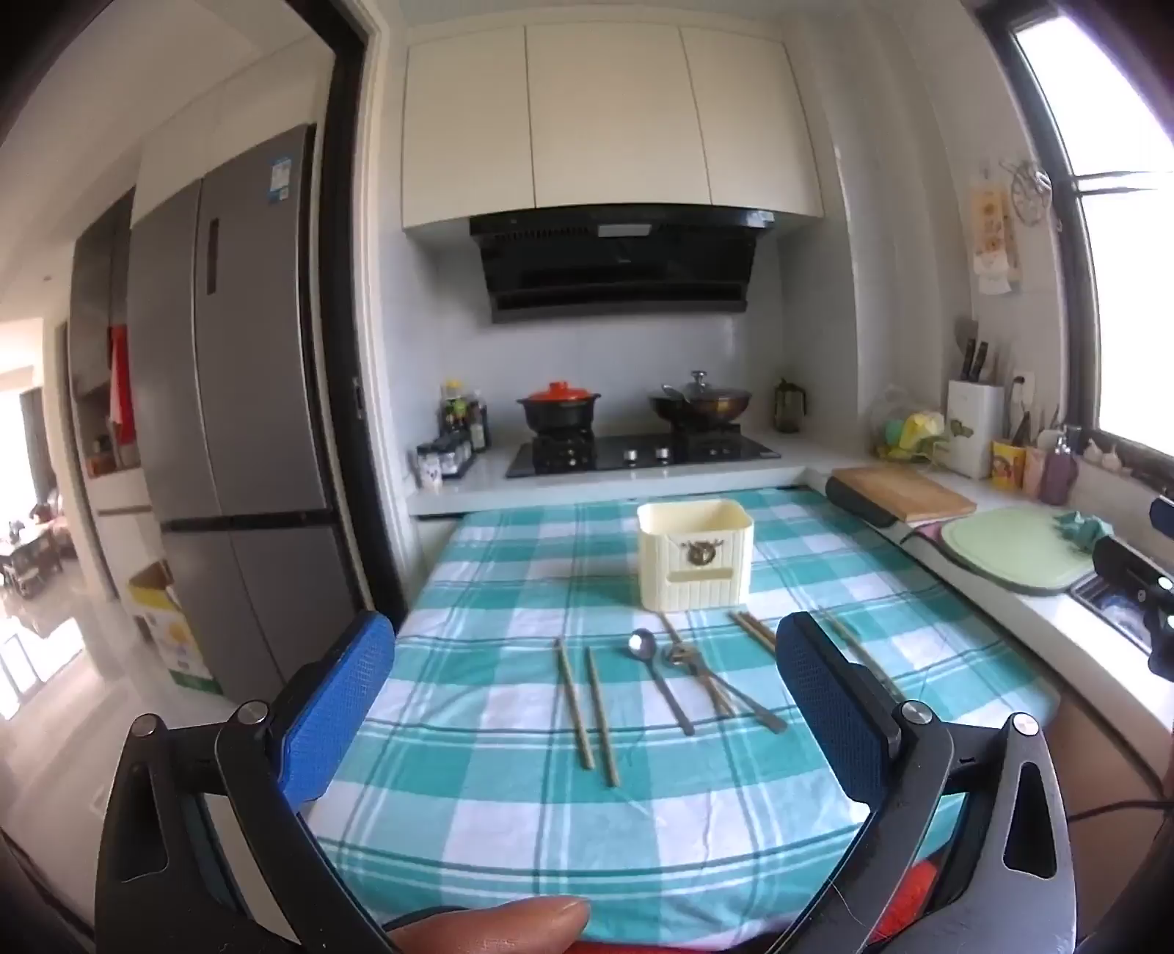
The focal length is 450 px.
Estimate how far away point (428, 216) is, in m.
1.054
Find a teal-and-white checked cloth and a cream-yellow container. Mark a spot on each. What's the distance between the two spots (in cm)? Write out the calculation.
Teal-and-white checked cloth: at (458, 796), depth ≈ 33.7 cm
Cream-yellow container: at (695, 548), depth ≈ 59.9 cm
Difference across the image ≈ 33.6 cm
Depth difference = 59.9 - 33.7 = 26.2 cm
Straight-line distance = √(difference across the image² + depth difference²) = √(33.6² + 26.2²) = 42.6 cm
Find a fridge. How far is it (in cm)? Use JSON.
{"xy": [218, 296], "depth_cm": 84.3}
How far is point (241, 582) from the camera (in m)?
1.072
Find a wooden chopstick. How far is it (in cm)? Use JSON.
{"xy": [560, 650], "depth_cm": 56.4}
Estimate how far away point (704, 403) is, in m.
1.212
